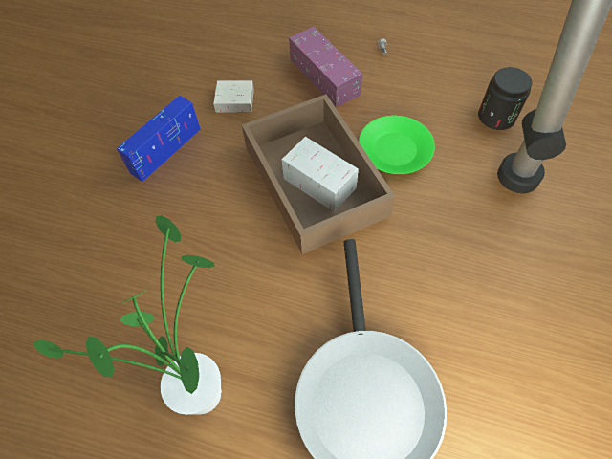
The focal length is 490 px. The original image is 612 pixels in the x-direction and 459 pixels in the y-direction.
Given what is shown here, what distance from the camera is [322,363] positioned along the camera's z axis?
84.3 centimetres

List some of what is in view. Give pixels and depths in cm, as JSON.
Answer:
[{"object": "plate", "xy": [397, 144], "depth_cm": 109.8}, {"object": "box", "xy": [319, 173], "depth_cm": 98.1}, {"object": "jar", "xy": [505, 98], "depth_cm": 103.3}]

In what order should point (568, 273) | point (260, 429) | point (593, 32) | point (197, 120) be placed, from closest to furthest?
point (593, 32)
point (260, 429)
point (568, 273)
point (197, 120)

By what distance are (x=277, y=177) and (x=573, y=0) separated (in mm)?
609

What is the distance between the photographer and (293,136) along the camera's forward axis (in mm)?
1120

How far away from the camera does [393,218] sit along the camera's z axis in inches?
39.67

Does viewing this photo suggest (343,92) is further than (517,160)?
Yes

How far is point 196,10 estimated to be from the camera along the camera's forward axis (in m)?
1.36

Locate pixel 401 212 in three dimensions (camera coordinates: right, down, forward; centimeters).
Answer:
(19.6, -3.4, 101.4)

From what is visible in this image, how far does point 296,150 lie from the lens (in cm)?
101.1

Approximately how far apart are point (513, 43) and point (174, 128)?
2.871 feet

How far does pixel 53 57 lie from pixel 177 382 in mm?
965

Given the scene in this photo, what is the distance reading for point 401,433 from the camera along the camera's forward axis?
2.623 ft

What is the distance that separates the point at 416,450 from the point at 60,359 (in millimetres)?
632

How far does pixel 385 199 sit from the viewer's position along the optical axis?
3.091 ft

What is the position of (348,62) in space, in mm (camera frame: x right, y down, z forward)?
(98, -386, 1142)

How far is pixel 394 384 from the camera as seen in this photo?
0.84 meters

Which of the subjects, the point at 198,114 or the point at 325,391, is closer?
the point at 325,391
